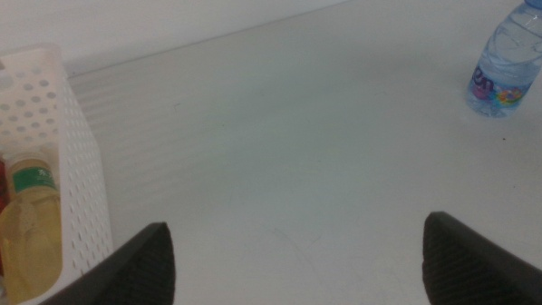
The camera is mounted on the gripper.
lateral correction for the yellow tea bottle:
Left.
axial distance tip to the yellow tea bottle:
21.3 centimeters.
